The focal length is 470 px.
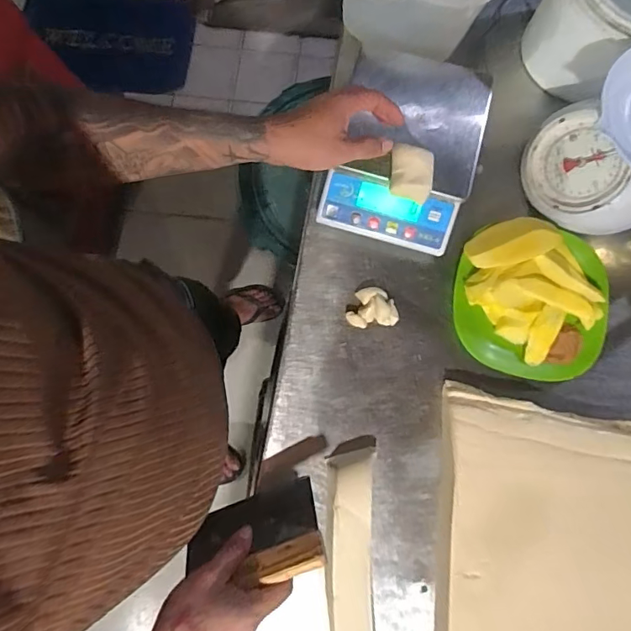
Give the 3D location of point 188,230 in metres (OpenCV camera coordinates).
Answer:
(-0.400, -0.280, 1.442)

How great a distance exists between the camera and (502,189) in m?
0.67

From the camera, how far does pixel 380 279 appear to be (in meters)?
0.64

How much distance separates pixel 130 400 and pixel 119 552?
0.10 meters

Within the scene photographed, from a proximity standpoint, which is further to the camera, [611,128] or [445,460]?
[445,460]

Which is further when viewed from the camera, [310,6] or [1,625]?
[310,6]

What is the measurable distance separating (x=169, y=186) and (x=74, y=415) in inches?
48.54

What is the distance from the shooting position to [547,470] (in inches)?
23.89

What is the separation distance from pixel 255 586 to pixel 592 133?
640 mm

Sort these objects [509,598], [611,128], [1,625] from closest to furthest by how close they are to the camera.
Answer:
1. [1,625]
2. [611,128]
3. [509,598]

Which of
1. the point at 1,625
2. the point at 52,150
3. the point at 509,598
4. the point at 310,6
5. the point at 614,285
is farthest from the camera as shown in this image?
the point at 310,6

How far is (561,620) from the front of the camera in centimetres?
61.2

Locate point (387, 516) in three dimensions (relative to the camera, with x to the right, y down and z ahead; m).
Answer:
(0.088, 0.235, 0.634)

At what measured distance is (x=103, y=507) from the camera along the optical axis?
12.97 inches

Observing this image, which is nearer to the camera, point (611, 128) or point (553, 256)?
point (611, 128)

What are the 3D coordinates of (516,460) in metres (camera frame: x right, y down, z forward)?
(0.239, 0.163, 0.605)

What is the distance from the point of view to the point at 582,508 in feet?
2.00

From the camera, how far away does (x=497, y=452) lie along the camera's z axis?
0.60m

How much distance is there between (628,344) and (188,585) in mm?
606

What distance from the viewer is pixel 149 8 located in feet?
5.01

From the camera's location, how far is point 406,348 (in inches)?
25.05

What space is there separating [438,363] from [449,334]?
41mm

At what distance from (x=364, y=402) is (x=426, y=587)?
0.721 feet
